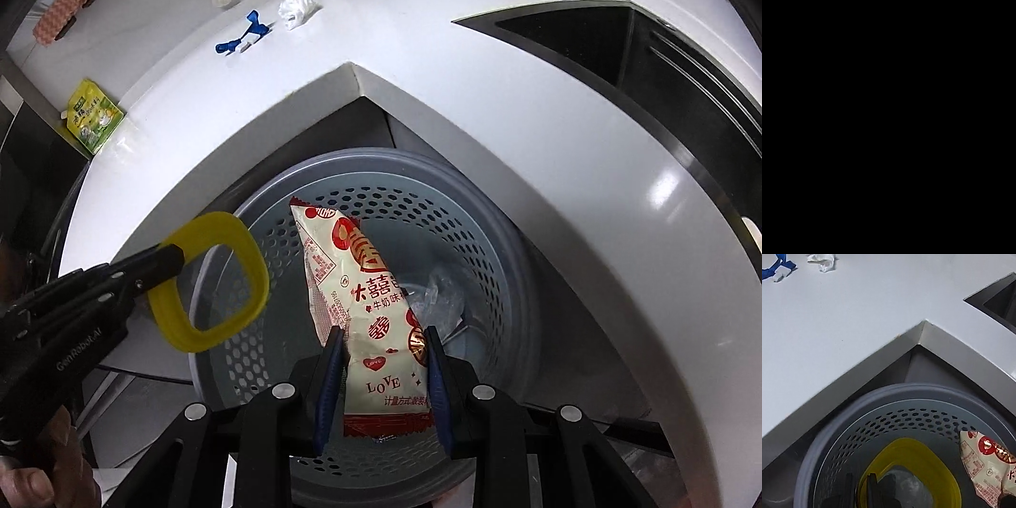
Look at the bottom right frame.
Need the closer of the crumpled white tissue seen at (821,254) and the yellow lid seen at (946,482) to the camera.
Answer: yellow lid
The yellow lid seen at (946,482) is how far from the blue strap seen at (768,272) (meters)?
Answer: 0.356
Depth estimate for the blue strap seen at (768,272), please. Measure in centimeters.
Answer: 27.3
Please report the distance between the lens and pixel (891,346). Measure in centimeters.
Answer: 20.3
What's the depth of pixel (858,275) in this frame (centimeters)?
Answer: 28.9
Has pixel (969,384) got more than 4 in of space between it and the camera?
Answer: yes
